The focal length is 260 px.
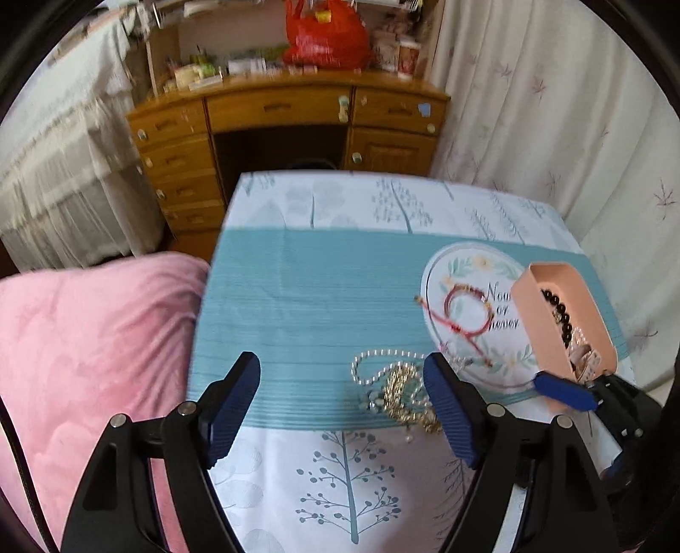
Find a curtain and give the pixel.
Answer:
[552, 127]

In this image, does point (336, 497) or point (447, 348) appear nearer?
point (336, 497)

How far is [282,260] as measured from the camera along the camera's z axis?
29.0 cm

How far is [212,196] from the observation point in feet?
3.123

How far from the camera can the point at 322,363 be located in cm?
22.7

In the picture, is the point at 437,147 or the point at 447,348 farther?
the point at 437,147

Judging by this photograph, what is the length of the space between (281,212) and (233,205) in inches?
3.01

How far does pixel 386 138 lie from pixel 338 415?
915 mm

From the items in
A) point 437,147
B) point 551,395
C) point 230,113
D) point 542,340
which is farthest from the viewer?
point 437,147

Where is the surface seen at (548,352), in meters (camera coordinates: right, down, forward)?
(0.234, 0.071, 0.216)

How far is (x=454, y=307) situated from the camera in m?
0.268

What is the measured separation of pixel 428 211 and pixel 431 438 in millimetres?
301

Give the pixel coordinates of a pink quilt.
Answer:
(85, 340)

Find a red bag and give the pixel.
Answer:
(327, 33)

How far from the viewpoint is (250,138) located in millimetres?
1040

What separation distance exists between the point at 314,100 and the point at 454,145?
1.635 ft

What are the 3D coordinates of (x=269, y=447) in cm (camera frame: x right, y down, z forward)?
(-5.7, 13.1, 18.2)

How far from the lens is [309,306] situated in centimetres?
25.9

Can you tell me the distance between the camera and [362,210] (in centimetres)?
34.6

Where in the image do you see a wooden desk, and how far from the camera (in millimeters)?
[289,111], 711 millimeters

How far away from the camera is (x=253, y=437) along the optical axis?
0.607ft
